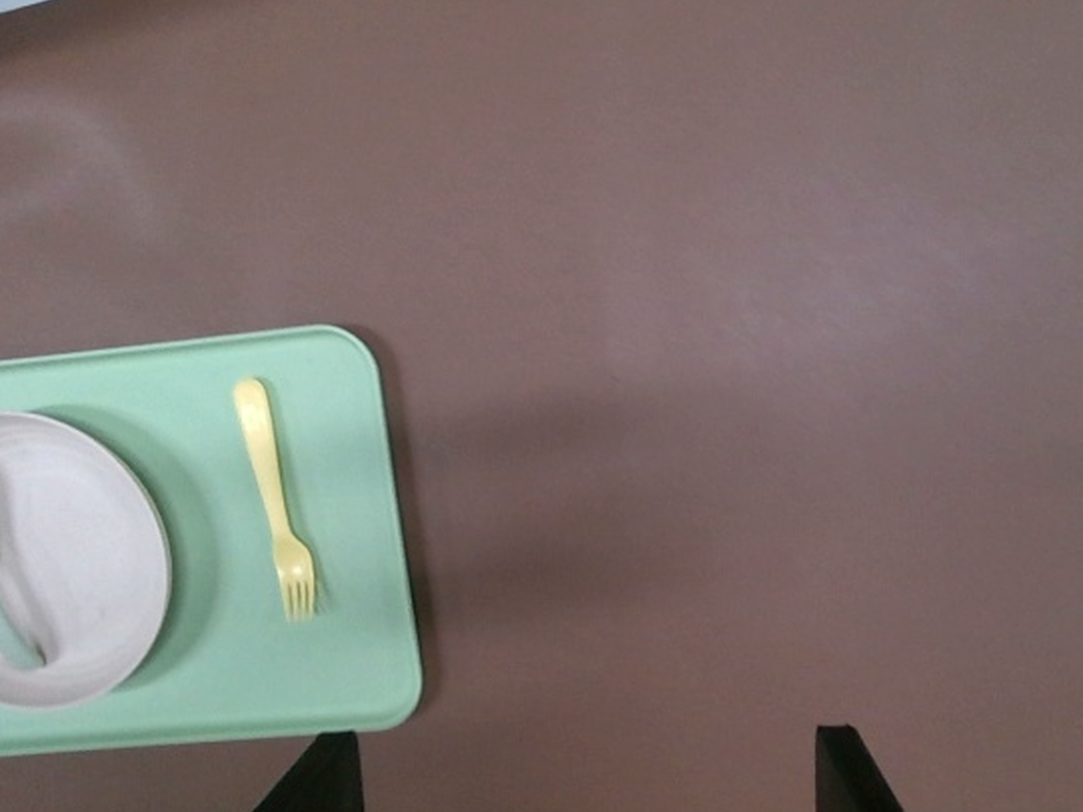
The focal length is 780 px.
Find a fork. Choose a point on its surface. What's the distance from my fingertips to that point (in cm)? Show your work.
Where the fingertips would meet: at (589, 739), depth ≈ 16.4 cm
Fork: at (272, 501), depth ≈ 49.9 cm
Forward = object depth - fingertip depth = 49.9 - 16.4 = 33.5 cm
Right of the fingertips ≈ -22.8 cm
Down from the fingertips ≈ -3.1 cm
Distance = √(forward² + right² + down²) = √(33.5² + (-22.8)² + (-3.1)²) = 40.6 cm
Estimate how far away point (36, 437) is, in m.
0.498
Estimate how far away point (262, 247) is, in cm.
48.5
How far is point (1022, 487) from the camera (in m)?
0.472
